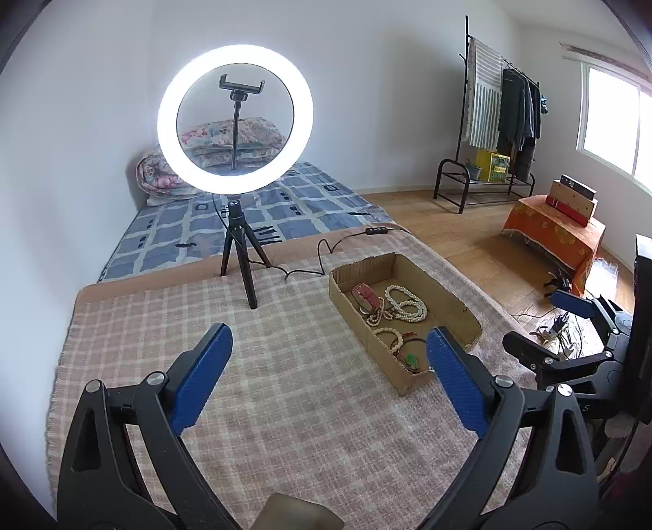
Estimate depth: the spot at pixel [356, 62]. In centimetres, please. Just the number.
136.9
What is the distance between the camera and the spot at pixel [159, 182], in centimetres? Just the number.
91.2
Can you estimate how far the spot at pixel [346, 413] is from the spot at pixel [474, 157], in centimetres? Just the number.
233.1
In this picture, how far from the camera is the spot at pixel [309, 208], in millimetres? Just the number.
923
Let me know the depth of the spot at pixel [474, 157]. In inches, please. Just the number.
73.5
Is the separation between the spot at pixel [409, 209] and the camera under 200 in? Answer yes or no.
Yes.
